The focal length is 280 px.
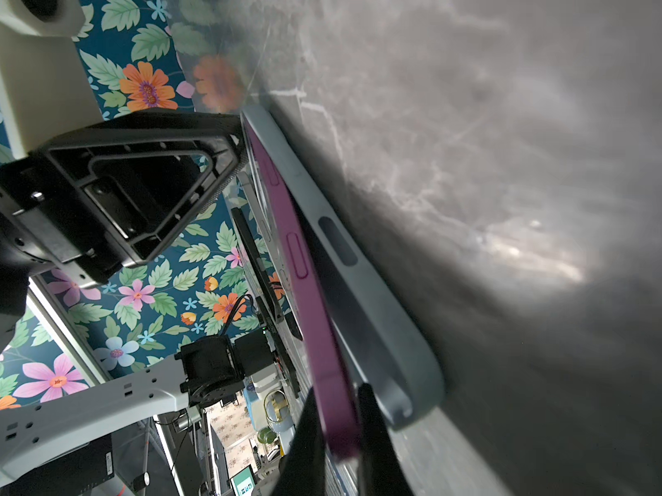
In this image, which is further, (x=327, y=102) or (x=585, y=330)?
(x=327, y=102)

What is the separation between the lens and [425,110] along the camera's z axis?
0.06 m

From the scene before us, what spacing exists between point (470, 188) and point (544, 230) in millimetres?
14

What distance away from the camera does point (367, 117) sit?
7.3 centimetres

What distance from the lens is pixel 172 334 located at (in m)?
0.77

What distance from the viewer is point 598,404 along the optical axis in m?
0.05

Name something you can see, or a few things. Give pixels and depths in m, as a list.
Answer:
- phone case (373, 317): 0.084 m

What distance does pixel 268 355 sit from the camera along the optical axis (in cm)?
49.8

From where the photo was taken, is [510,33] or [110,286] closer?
[510,33]

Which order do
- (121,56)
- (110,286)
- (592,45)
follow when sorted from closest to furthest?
(592,45), (121,56), (110,286)

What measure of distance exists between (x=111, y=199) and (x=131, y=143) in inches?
1.14

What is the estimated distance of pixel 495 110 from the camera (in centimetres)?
4.4

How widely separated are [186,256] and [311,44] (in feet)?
2.35

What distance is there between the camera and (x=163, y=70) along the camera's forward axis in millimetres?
571

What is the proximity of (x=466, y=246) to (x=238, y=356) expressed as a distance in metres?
0.49

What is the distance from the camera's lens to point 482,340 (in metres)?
0.07

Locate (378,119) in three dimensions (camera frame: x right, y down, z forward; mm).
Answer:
(12, -31, 70)

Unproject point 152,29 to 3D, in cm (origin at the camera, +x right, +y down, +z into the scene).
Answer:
(-34.6, -39.8, 54.1)
